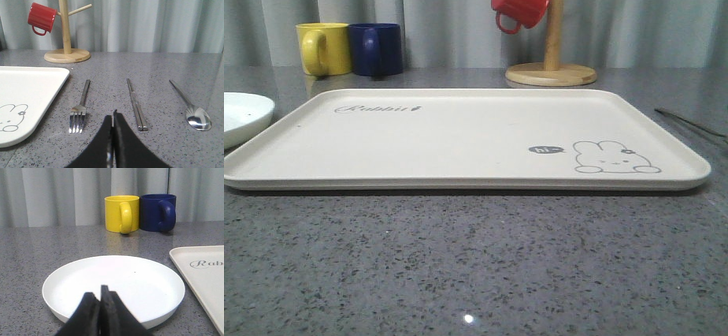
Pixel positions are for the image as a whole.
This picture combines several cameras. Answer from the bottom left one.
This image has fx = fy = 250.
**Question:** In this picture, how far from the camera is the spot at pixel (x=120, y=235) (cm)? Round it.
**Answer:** 59 cm.

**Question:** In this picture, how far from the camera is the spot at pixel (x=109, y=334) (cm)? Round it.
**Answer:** 9 cm.

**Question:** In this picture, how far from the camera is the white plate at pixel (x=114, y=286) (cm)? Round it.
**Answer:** 36 cm.

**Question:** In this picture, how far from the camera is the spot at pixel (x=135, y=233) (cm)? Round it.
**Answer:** 61 cm.

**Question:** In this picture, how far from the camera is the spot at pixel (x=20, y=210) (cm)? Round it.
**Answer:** 69 cm.

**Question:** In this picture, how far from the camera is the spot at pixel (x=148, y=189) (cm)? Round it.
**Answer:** 68 cm.

